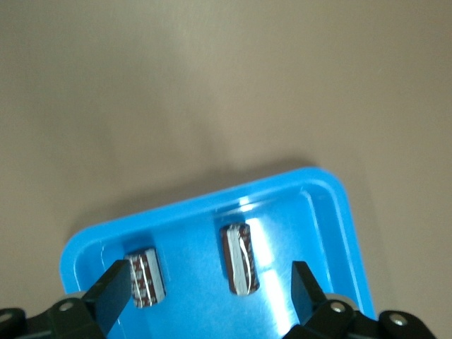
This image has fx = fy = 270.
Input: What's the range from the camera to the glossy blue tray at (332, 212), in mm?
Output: 256
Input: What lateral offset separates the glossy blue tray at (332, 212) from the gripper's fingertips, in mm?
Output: right: 108
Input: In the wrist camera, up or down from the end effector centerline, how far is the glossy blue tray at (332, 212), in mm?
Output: up: 16
